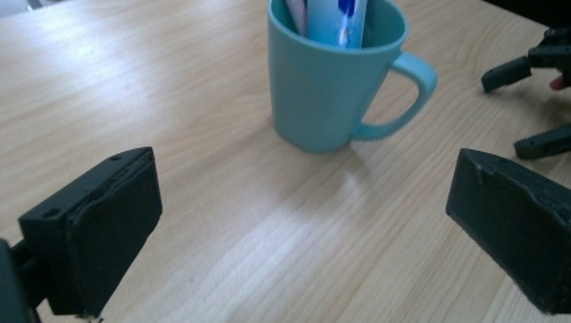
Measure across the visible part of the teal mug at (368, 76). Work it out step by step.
Real span ≈ 10.3 cm
Endpoints: (270, 76), (435, 76)
Span in the image = 435 - 270 = 165 px
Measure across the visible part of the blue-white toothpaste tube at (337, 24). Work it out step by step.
Real span ≈ 3.5 cm
Endpoints: (307, 24), (362, 24)
Span in the image = 362 - 307 = 55 px
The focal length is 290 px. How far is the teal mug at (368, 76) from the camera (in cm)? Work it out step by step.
Depth = focal length · real span / span in the image = 290 · 10.3 / 165 = 18.1 cm
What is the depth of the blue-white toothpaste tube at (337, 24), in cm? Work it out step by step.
Depth = focal length · real span / span in the image = 290 · 3.5 / 55 = 18.5 cm
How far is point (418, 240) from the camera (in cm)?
20.6
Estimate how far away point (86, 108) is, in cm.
25.1
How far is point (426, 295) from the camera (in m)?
0.184
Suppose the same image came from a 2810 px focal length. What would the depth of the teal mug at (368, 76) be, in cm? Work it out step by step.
Depth = focal length · real span / span in the image = 2810 · 10.3 / 165 = 175.4 cm
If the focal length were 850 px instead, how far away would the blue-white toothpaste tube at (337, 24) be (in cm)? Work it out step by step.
Depth = focal length · real span / span in the image = 850 · 3.5 / 55 = 54.1 cm
